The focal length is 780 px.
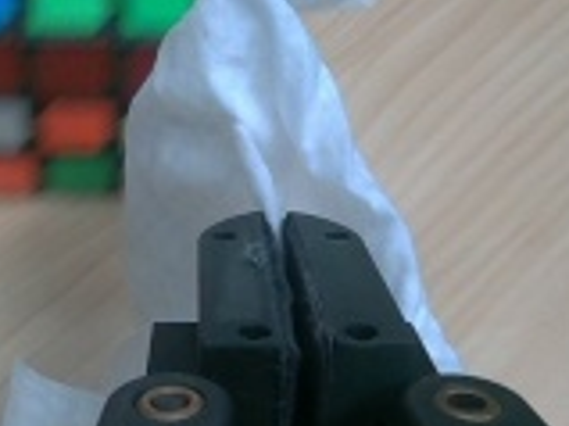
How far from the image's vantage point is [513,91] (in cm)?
24.6

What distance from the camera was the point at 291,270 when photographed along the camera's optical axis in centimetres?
9.8

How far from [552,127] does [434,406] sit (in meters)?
0.186

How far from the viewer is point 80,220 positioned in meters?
0.192

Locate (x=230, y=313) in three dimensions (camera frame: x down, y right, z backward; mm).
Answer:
(11, -6, -84)

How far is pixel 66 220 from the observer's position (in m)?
0.191

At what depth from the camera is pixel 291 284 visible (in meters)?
0.096

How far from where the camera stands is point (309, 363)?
3.31 inches

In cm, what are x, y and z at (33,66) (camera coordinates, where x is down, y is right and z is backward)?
(-3.0, -5.1, -15.5)

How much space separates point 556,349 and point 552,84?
0.091 metres

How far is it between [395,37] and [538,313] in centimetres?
9.7

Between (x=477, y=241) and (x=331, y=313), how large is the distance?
13.8 centimetres

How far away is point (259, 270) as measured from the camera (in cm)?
9.4

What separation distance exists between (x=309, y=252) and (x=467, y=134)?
0.147m

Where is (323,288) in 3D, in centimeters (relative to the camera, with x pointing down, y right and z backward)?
(0.9, 0.4, -8.9)

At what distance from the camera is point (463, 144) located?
0.757ft

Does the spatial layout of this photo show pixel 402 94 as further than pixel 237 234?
Yes

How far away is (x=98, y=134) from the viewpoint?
0.175m

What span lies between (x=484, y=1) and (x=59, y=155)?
156 millimetres
